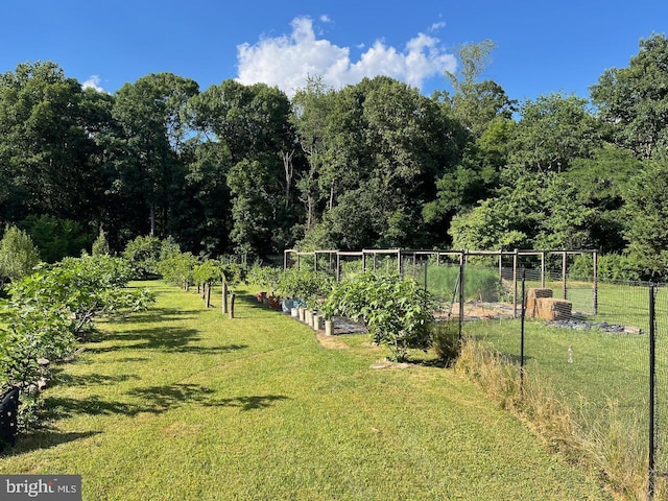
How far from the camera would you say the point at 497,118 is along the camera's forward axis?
32562 mm

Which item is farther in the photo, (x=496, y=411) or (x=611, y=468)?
(x=496, y=411)

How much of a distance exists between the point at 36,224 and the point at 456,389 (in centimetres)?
2640

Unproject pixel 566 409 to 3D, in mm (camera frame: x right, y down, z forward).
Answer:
(2115, 1449, 3828)

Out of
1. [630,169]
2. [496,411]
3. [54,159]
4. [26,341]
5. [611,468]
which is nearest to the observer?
[611,468]

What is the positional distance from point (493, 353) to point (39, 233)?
2624 centimetres

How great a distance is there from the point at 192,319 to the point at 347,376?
596 centimetres

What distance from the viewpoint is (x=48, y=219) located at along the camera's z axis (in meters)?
25.3

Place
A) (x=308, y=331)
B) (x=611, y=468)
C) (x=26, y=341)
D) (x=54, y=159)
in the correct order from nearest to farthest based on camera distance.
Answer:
(x=611, y=468)
(x=26, y=341)
(x=308, y=331)
(x=54, y=159)

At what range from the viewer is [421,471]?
3.38 metres

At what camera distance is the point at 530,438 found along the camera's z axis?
3949mm

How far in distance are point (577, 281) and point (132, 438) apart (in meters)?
16.2

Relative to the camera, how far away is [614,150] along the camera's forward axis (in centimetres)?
2448

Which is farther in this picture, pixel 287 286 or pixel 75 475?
pixel 287 286

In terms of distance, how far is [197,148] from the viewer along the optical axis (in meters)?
31.8

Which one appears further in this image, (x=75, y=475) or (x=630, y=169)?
(x=630, y=169)

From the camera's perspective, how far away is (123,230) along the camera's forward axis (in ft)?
108

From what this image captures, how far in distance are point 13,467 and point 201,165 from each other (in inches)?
1142

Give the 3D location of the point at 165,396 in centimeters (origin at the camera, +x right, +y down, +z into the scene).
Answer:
(-203, 175, 507)

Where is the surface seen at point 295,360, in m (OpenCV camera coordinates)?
(-0.61, 1.78, 6.78)

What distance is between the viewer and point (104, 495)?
2975 mm

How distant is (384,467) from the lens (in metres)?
3.44

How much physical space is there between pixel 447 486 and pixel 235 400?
268cm
